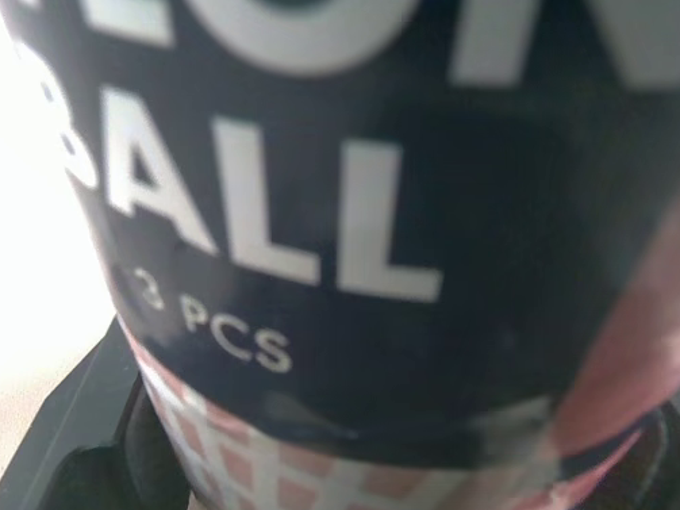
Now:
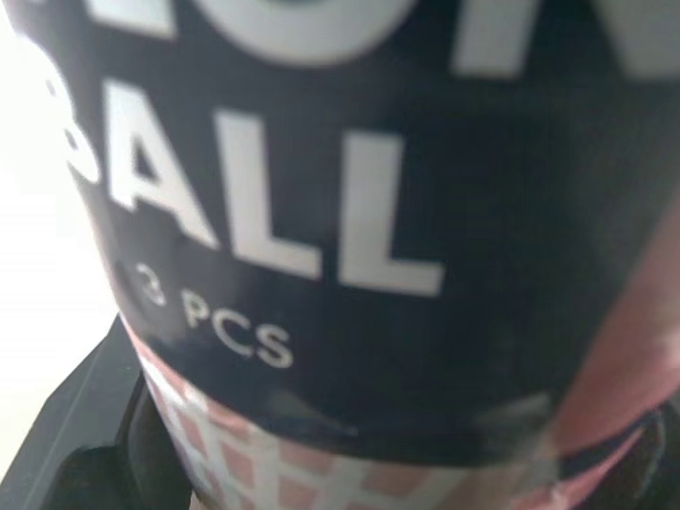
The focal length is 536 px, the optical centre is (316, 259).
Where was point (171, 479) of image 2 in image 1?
on the gripper
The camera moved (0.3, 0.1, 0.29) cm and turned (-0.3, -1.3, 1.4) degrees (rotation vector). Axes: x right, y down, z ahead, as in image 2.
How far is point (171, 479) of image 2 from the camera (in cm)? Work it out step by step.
In image 1: it moves with the camera, so can't triangulate
Depth by eye: about 6.5 cm
